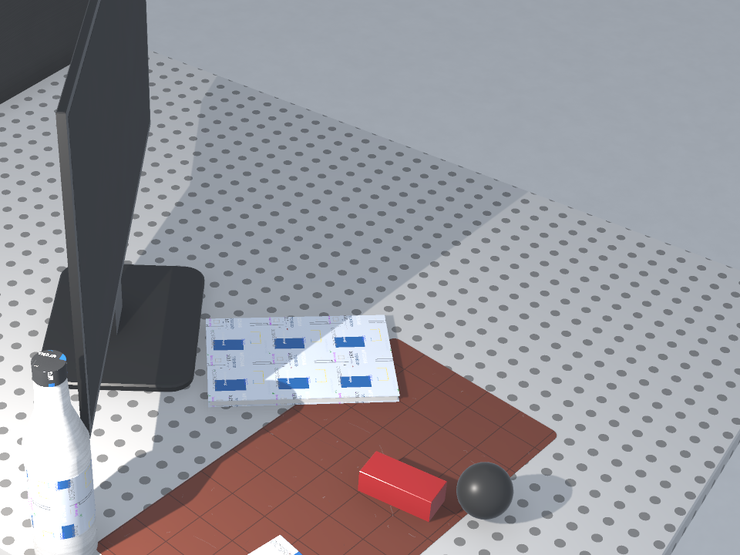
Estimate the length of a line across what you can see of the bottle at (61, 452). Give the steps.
True size ~ 5.9 cm
Opposite edges: (23, 456), (90, 450)
Apparent size = sqrt((90 - 23)**2 + (456 - 450)**2) = 67 px
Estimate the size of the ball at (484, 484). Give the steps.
True size ~ 5.6 cm
Opposite edges: (484, 462), (484, 519)
Apparent size = 519 - 462 = 57 px
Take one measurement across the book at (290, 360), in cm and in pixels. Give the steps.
True size ~ 20.7 cm
Opposite edges: (206, 363), (392, 357)
Apparent size = sqrt((392 - 206)**2 + (363 - 357)**2) = 186 px
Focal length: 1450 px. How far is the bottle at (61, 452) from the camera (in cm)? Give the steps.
Distance = focal length * true size / apparent size = 1450 * 5.9 / 67 = 127.7 cm
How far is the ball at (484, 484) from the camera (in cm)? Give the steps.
Distance = focal length * true size / apparent size = 1450 * 5.6 / 57 = 142.5 cm
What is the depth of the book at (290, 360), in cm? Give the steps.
Distance = focal length * true size / apparent size = 1450 * 20.7 / 186 = 161.4 cm
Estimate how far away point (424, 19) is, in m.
4.380
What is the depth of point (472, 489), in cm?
142.3
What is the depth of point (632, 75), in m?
4.175
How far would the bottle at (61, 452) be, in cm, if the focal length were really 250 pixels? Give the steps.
Distance = focal length * true size / apparent size = 250 * 5.9 / 67 = 22.0 cm
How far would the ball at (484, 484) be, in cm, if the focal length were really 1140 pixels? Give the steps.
Distance = focal length * true size / apparent size = 1140 * 5.6 / 57 = 112.0 cm
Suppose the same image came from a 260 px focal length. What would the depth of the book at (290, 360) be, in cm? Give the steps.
Distance = focal length * true size / apparent size = 260 * 20.7 / 186 = 28.9 cm
